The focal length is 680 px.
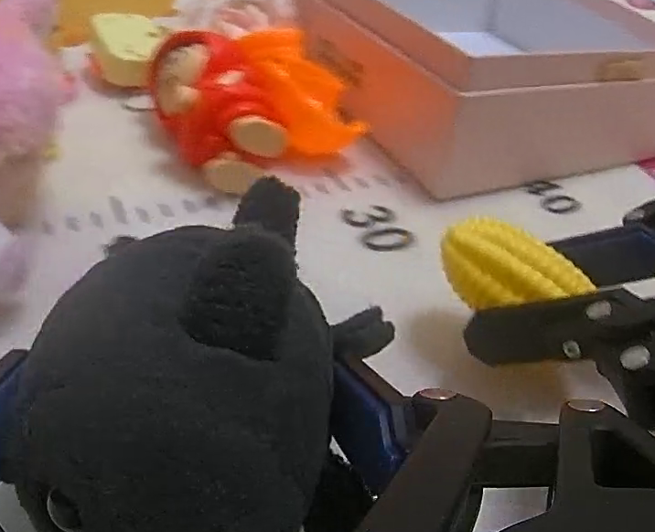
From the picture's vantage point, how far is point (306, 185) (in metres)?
0.299

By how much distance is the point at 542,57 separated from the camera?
0.927 ft

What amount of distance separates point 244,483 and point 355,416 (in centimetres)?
2.6

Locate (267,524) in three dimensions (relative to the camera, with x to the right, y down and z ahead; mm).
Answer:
(-8, 39, 97)

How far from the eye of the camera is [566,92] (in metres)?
0.300

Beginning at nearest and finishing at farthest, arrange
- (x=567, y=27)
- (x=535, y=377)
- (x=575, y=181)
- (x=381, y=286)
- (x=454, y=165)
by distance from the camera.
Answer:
(x=535, y=377), (x=381, y=286), (x=454, y=165), (x=575, y=181), (x=567, y=27)

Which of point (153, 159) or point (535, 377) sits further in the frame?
point (153, 159)

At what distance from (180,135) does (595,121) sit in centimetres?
20.5

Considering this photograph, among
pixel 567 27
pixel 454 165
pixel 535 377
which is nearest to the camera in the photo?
pixel 535 377

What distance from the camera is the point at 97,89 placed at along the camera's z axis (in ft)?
1.145

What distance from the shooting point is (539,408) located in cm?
21.4

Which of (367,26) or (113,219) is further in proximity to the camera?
(367,26)

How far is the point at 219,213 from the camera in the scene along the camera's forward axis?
0.898 ft

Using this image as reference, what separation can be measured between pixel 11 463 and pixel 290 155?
0.234 metres

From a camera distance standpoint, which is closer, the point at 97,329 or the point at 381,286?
the point at 97,329

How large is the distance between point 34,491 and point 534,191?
0.917 feet

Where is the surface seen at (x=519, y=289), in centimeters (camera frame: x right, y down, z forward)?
(5.7, 0.8, 19.9)

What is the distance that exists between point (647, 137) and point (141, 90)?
0.286 metres

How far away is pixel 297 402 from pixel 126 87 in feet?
0.955

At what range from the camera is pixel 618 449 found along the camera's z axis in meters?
0.090

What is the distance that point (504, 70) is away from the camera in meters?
0.276

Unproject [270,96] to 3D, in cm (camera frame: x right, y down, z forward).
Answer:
(-2.3, -7.1, 28.1)

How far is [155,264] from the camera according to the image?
0.374ft
